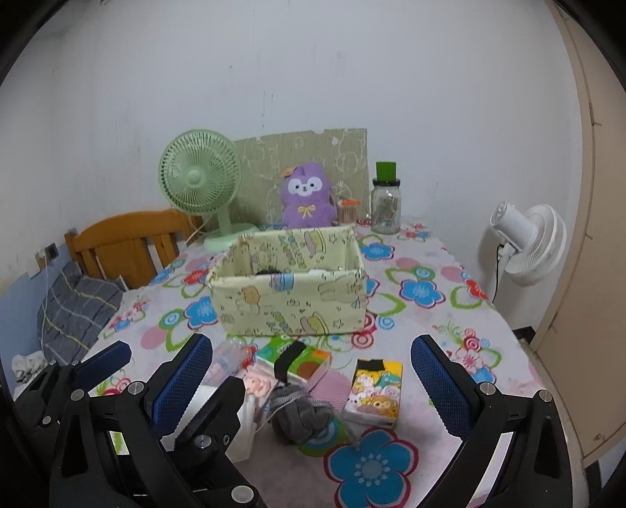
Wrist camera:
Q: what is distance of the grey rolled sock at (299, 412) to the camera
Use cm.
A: Around 18.6 cm.
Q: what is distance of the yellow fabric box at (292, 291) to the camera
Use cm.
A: Around 27.7 cm.
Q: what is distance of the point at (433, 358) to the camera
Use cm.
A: Around 8.6 cm.
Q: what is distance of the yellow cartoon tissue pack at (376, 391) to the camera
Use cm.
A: Around 20.6 cm.
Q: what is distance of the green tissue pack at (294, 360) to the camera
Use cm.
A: Around 24.5 cm.
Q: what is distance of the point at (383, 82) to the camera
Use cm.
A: Around 52.1 cm.
